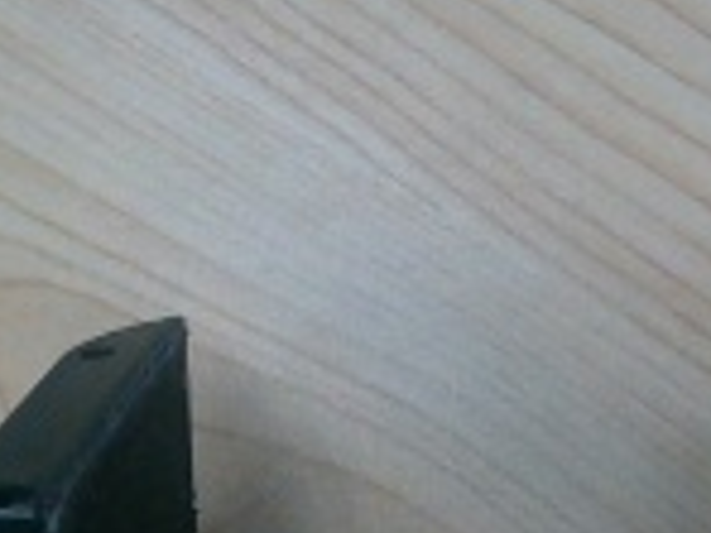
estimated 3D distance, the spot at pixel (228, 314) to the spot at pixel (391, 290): 2.0 cm
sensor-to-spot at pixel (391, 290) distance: 12.6 cm
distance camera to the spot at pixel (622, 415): 11.5 cm
